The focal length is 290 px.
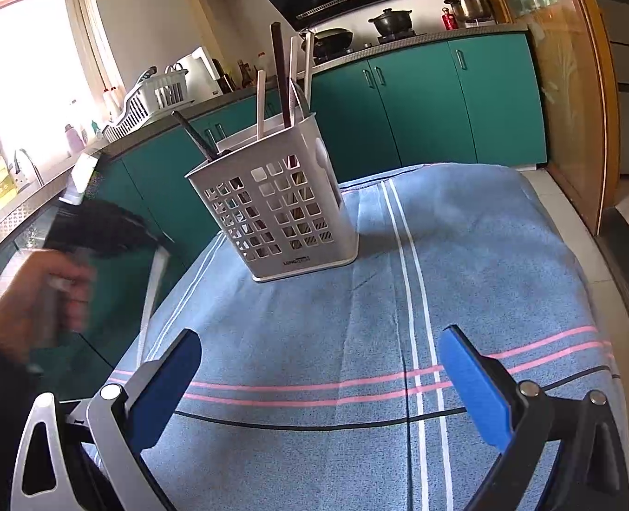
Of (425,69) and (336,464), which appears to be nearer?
(336,464)

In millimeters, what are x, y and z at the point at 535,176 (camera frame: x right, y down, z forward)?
(1135, -400, 1107)

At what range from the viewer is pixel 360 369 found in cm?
19.9

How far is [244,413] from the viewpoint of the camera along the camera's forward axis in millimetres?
201

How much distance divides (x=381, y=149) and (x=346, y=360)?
4.735ft

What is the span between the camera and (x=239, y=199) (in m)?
0.283

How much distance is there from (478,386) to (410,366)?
11.7 cm

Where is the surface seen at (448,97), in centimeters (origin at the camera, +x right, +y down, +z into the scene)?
(64.8, -76.9, 112.9)

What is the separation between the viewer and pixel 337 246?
0.989ft

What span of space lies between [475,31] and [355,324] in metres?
1.429

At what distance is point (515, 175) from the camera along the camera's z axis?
1.044 ft

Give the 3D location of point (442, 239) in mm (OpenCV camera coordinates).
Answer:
(133, -17, 275)

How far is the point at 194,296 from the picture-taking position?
38.5cm

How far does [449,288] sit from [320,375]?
0.129 m

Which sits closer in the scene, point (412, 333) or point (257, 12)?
point (412, 333)

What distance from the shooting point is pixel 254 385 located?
0.222 meters

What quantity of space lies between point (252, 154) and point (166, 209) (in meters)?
0.614

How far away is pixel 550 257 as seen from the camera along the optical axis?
0.635 ft

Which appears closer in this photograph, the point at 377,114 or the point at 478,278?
the point at 478,278

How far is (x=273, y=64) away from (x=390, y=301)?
1748 mm

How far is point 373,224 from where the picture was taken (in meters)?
0.352

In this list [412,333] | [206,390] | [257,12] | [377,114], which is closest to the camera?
[412,333]

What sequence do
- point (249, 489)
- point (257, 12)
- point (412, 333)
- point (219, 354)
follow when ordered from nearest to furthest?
point (249, 489), point (412, 333), point (219, 354), point (257, 12)
